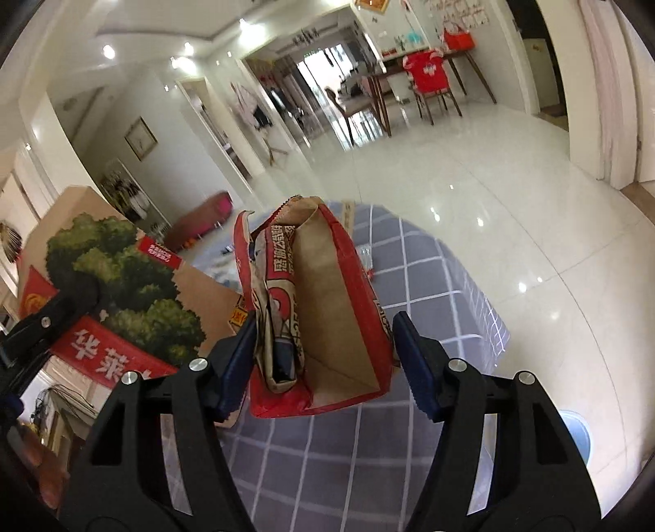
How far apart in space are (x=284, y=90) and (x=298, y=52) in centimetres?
86.2

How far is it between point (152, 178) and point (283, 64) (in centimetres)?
323.0

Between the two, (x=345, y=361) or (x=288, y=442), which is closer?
(x=345, y=361)

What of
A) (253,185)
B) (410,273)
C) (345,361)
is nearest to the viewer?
(345,361)

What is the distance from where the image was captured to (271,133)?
368.4cm

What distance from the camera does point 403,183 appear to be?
162.4 cm

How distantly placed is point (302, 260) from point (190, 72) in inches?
165.82

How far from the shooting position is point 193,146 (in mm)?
2502

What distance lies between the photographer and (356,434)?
12.5 centimetres

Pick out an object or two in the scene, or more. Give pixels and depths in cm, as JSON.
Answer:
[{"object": "small bag", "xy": [328, 295], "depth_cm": 11.0}]

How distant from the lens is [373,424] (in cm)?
12.6

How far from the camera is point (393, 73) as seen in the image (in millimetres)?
2011

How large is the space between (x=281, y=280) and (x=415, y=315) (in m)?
0.111

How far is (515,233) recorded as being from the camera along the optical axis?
0.901 meters

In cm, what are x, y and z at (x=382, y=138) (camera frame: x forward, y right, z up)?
(246.0, 55.3, 125.5)

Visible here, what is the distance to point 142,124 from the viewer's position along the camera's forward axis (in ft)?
7.308

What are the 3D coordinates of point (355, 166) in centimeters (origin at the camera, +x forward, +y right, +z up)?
(221.4, 23.0, 81.3)
